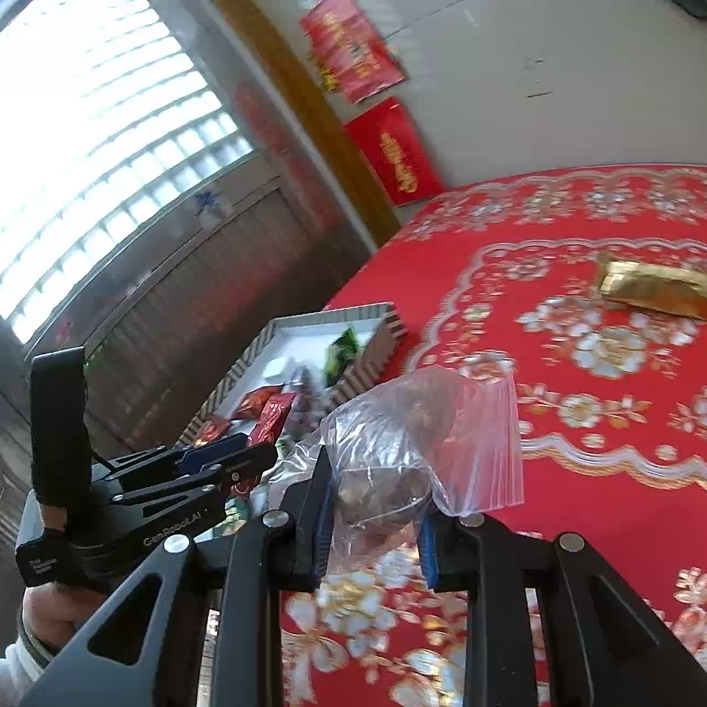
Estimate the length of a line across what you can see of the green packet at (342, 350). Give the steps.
Real size ≈ 5.0 cm
Edges: (324, 375), (355, 335)
Size in the image = √((355 - 324)² + (375 - 335)²) = 51 px
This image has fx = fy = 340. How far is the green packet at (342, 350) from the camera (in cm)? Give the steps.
Distance from the camera = focal length × real size / size in the image = 340 × 5.0 / 51 = 33.3 cm
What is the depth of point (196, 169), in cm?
50.3
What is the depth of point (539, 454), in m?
0.187
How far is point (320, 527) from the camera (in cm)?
7.9
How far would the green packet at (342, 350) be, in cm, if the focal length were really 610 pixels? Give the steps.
Distance from the camera = focal length × real size / size in the image = 610 × 5.0 / 51 = 59.8 cm
